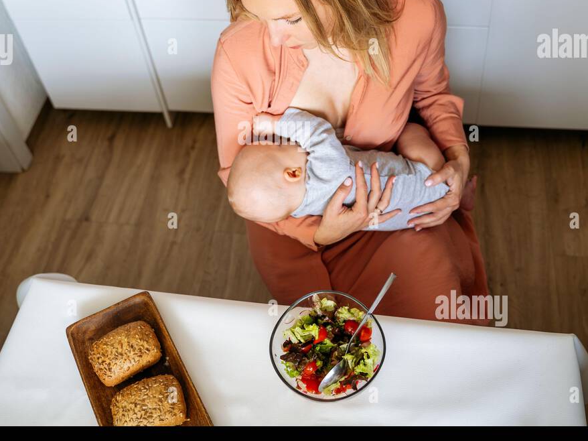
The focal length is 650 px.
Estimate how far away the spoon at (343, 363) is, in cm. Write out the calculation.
Edges: (396, 276), (320, 392)
Actual span across the line of sight: about 21.5 cm
Span in the image = sqrt((396 - 320)^2 + (392 - 276)^2) = 139 px
Depth = focal length * actual span / span in the image = 650 * 21.5 / 139 = 100.5 cm
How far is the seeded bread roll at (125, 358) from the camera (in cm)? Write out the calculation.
Edges: (92, 369), (156, 334)
Actual span across the line of sight: about 12.1 cm
Span in the image = sqrt((156 - 92)^2 + (369 - 334)^2) = 73 px
Depth = focal length * actual span / span in the image = 650 * 12.1 / 73 = 107.7 cm
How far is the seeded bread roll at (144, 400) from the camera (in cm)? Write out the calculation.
Edges: (110, 404), (186, 404)
Actual span across the line of sight: about 11.9 cm
Span in the image = 186 - 110 = 76 px
Depth = focal length * actual span / span in the image = 650 * 11.9 / 76 = 101.8 cm
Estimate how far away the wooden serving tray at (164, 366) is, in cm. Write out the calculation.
Edges: (140, 291), (202, 426)
Actual span across the line of sight: about 25.0 cm
Span in the image = sqrt((202 - 140)^2 + (426 - 291)^2) = 149 px
Depth = focal length * actual span / span in the image = 650 * 25.0 / 149 = 109.1 cm
